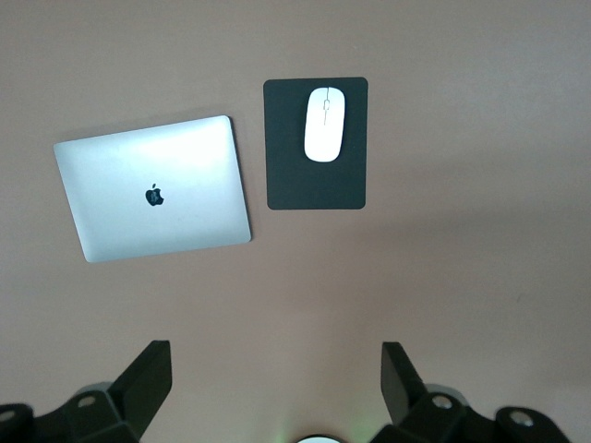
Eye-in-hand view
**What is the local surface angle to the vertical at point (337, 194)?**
~90 deg

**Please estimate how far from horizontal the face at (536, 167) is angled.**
~0 deg

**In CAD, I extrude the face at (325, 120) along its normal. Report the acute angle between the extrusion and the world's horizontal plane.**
~88 deg

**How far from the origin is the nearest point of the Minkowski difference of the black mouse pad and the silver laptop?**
~0.037 m

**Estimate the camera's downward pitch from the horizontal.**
~78 deg

